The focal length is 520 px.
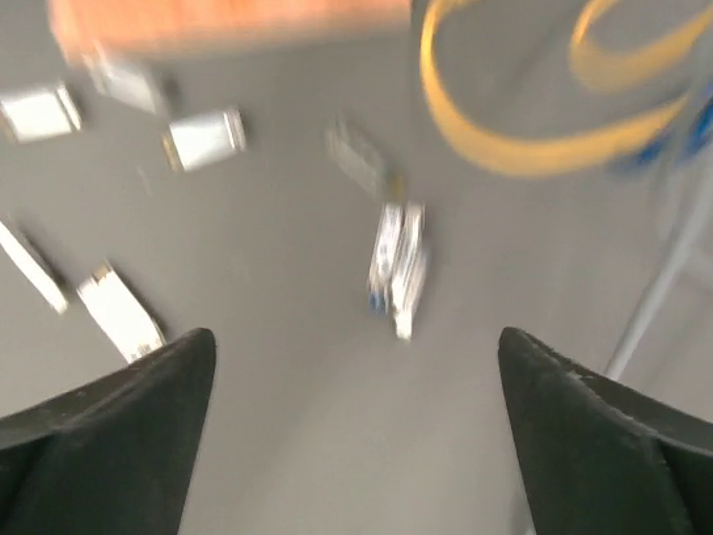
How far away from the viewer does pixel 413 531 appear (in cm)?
33.0

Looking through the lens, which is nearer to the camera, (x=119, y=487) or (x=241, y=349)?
(x=119, y=487)

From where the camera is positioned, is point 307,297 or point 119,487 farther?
point 307,297

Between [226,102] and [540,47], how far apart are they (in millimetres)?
201

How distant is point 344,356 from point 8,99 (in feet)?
0.871

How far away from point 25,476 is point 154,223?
0.280 m

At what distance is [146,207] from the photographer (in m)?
0.327

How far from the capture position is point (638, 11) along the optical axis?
12.47 inches

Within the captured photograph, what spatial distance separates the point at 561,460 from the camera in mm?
102

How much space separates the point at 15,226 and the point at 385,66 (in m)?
0.256

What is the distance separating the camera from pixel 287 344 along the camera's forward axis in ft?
1.076

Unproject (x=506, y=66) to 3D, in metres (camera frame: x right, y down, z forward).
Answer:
(0.095, -0.127, 0.320)

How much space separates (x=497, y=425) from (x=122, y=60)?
1.079 ft

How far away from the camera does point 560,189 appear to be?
0.322 metres

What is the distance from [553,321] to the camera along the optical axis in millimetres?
325

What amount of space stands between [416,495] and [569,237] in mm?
192

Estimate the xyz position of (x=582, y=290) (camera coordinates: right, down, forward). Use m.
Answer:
(0.145, 0.015, 0.324)

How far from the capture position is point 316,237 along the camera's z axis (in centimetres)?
32.6

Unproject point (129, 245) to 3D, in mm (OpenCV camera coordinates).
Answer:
(-144, -14, 328)

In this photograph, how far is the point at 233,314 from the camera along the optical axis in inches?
12.91

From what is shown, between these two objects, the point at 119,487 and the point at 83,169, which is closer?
the point at 119,487
